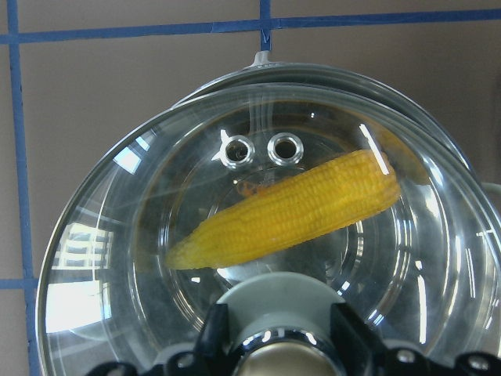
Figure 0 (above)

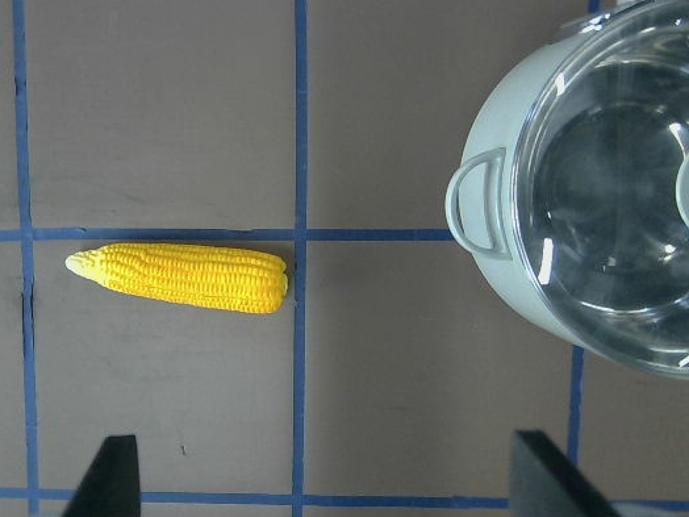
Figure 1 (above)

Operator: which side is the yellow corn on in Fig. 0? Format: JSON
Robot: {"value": "right"}
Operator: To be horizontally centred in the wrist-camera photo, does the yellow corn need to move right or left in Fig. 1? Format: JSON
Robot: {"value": "right"}
